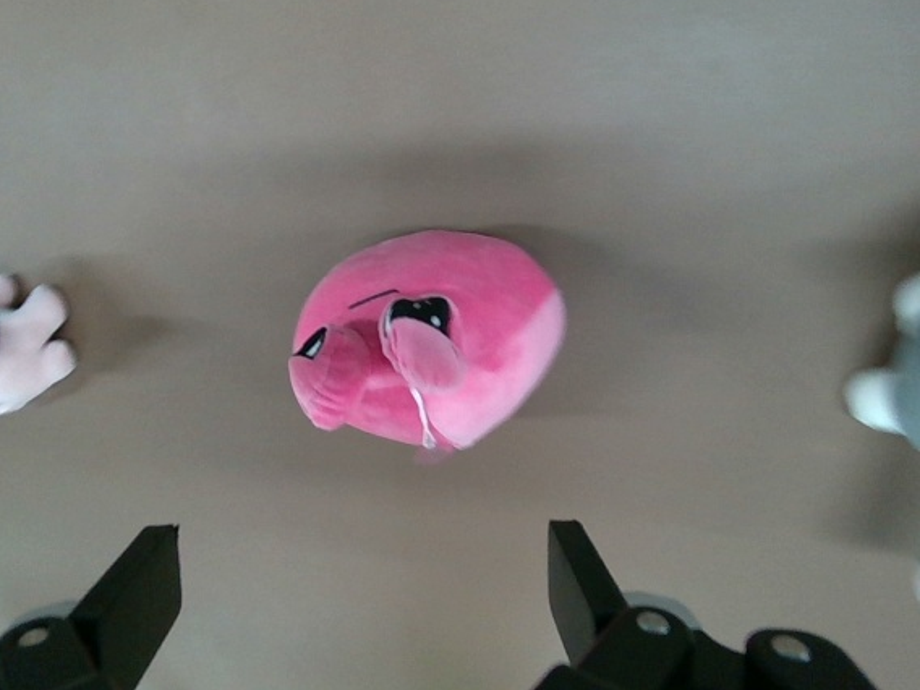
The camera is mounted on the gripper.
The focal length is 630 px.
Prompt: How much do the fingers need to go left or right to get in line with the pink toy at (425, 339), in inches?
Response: right by 0.9

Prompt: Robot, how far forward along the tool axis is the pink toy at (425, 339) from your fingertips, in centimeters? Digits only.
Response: 15.4

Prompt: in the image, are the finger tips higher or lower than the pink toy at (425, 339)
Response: lower

